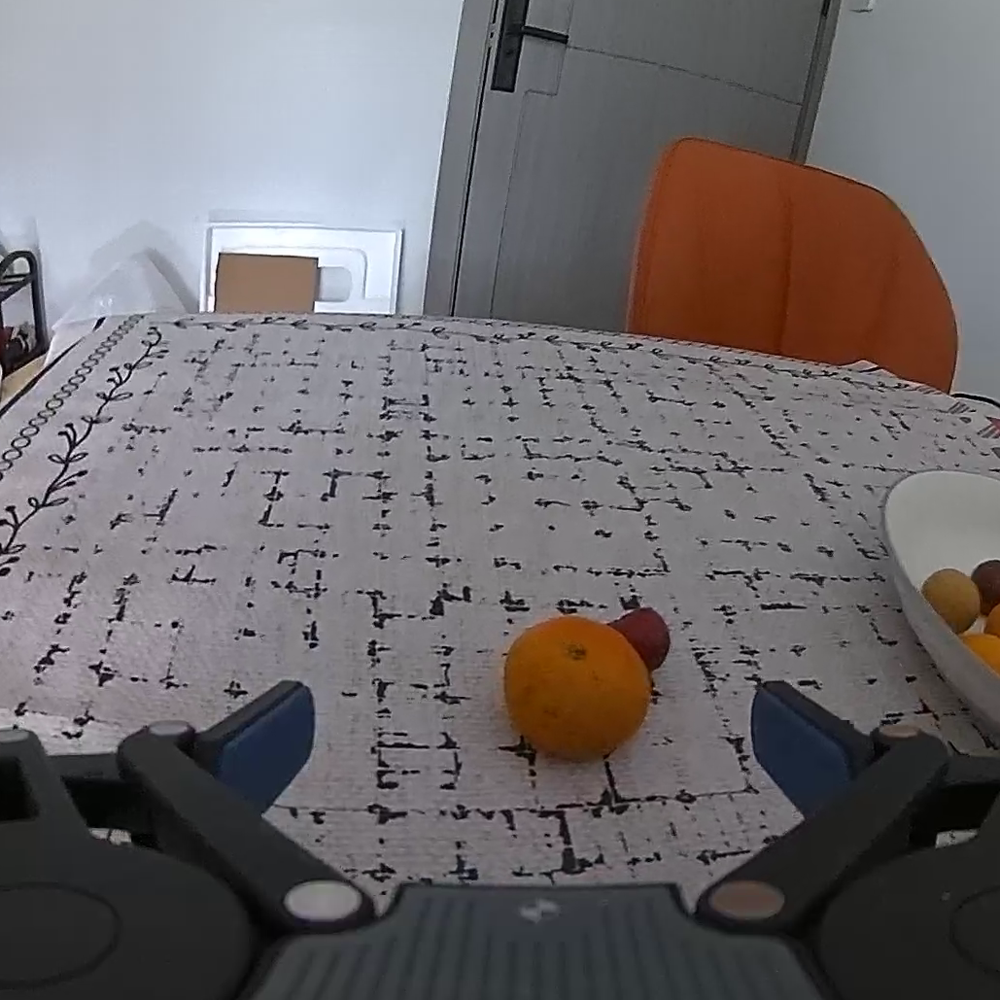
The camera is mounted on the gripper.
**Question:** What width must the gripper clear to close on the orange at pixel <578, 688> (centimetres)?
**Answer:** Approximately 4 cm.

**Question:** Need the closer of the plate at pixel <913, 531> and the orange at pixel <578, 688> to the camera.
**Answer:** The orange.

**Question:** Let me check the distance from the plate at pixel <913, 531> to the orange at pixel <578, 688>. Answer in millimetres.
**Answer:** Approximately 191 mm.

